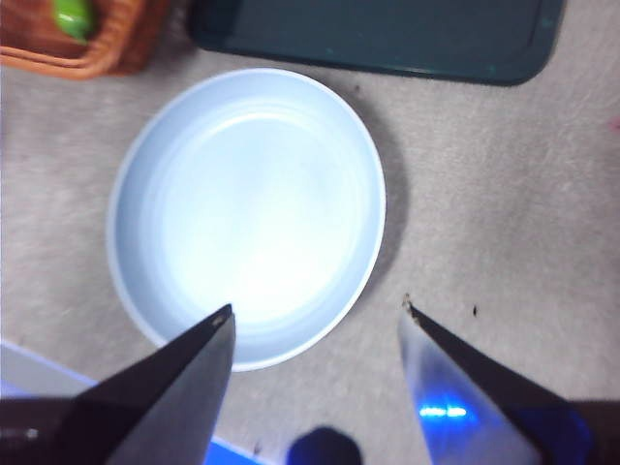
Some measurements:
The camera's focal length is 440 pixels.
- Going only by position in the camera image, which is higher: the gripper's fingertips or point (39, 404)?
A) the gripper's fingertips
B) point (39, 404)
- A
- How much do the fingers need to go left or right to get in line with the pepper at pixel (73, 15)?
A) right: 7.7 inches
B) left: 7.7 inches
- B
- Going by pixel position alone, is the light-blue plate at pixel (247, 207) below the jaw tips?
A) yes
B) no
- B
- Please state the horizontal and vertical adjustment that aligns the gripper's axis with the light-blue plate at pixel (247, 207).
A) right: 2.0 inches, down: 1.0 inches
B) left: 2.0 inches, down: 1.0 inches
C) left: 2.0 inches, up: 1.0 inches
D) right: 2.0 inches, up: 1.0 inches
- B
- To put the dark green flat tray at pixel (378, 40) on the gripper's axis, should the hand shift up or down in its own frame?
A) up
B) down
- A
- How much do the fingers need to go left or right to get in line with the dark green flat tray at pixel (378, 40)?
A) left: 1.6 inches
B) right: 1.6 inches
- B
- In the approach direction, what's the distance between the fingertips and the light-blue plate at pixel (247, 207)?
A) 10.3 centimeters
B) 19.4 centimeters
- B
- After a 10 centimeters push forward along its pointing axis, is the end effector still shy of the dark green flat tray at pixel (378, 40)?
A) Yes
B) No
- A
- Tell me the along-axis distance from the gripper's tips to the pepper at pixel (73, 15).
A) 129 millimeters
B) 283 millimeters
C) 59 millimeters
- B
